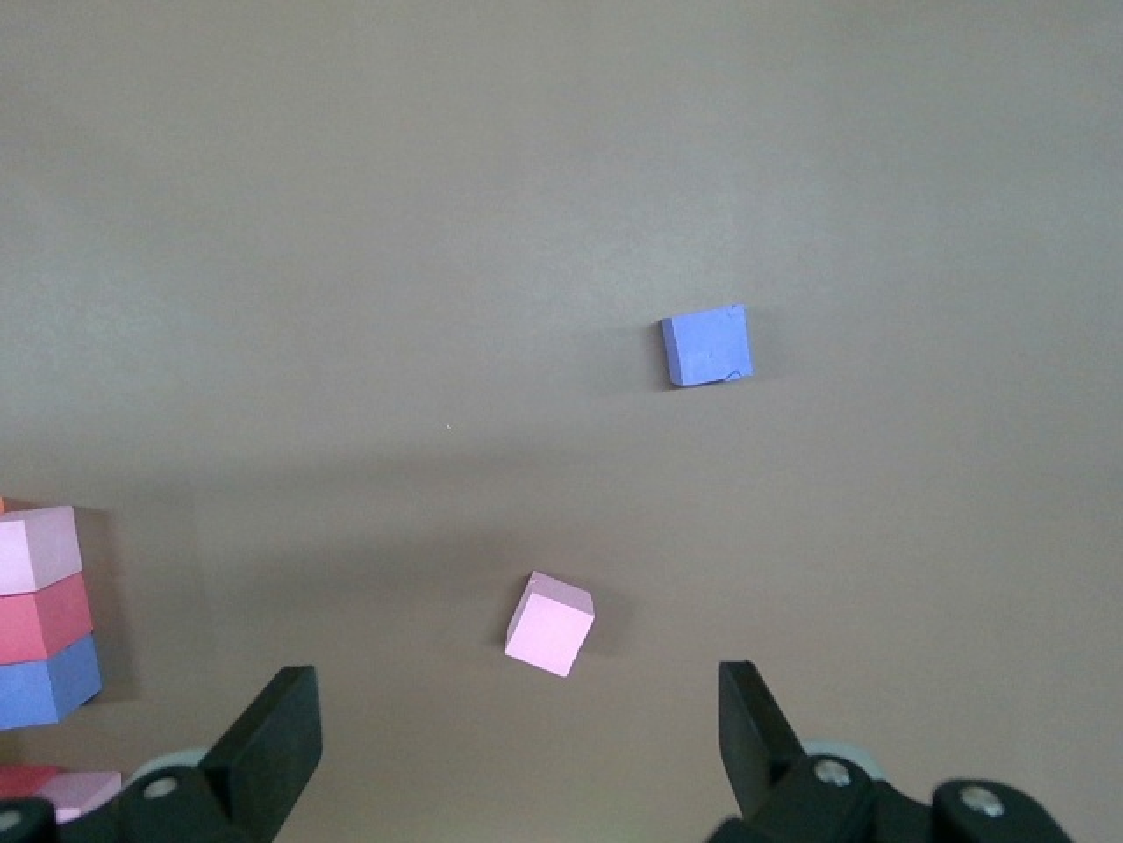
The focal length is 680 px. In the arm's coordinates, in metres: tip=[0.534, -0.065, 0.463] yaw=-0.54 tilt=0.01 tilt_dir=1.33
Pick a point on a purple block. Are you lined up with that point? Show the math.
Purple block: at (708, 343)
Spot straight below the gripper: (550, 437)
Error right in the image ≈ 0.132 m
Error up in the image ≈ 0.083 m
Image right, in the arm's axes = (cos(yaw), sin(yaw)) = (cos(-0.54), sin(-0.54)) = (0.858, -0.514)
Image up, in the arm's axes = (-sin(yaw), cos(yaw)) = (0.514, 0.858)
Move = error right * image right + error up * image up = 0.132 * (0.858, -0.514) + 0.083 * (0.514, 0.858) = (0.156, 0.003) m
New position = tip + move = (0.534, -0.065) + (0.156, 0.003) = (0.690, -0.062) m
Length of the move = sqrt(0.156^2 + 0.003^2) = 0.156 m
Lined up (within 0.02 m)? 0.156 >= 0.02, so no
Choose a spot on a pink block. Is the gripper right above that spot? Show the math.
Pink block: at (551, 622)
Spot straight below the gripper: (550, 437)
Error right in the image ≈ -0.001 m
Error up in the image ≈ -0.154 m
Image right, in the arm's axes = (cos(yaw), sin(yaw)) = (cos(-0.54), sin(-0.54)) = (0.858, -0.514)
Image up, in the arm's axes = (-sin(yaw), cos(yaw)) = (0.514, 0.858)
Move = error right * image right + error up * image up = -0.001 * (0.858, -0.514) + (-0.154) * (0.514, 0.858) = (-0.080, -0.132) m
New position = tip + move = (0.534, -0.065) + (-0.080, -0.132) = (0.454, -0.197) m
Length of the move = sqrt((-0.080)^2 + (-0.132)^2) = 0.154 m
Lined up (within 0.02 m)? 0.154 >= 0.02, so no
